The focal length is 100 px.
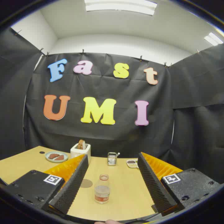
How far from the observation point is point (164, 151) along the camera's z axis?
986mm

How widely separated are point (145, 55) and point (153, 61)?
166 mm

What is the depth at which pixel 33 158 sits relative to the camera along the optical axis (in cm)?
56.5

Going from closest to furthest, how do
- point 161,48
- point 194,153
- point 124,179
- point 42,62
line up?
point 124,179 < point 194,153 < point 42,62 < point 161,48

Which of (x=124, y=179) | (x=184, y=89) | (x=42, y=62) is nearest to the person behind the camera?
(x=124, y=179)

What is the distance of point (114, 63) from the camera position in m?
1.20

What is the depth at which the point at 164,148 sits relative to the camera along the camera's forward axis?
992 millimetres

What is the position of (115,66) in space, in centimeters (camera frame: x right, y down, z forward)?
(4.5, -67.2, 120.2)

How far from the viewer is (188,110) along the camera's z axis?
0.85 m

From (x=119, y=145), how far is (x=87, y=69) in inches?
42.80

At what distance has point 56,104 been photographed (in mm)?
1036

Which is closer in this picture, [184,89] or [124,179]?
[124,179]

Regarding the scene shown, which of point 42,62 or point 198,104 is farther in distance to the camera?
point 42,62

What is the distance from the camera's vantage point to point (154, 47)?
1.35 metres

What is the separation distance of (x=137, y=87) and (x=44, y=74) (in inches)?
49.65

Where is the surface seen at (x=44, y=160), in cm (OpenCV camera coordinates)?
(-54.4, 43.0, 58.9)

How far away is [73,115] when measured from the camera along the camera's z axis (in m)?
1.02

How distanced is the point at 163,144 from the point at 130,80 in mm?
941

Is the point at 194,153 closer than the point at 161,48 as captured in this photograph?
Yes

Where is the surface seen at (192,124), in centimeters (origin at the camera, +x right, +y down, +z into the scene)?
(79.9, 12.9, 77.1)

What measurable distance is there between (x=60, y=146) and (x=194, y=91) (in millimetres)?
1570

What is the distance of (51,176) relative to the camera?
6.2cm

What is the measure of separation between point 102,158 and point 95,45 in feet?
5.81
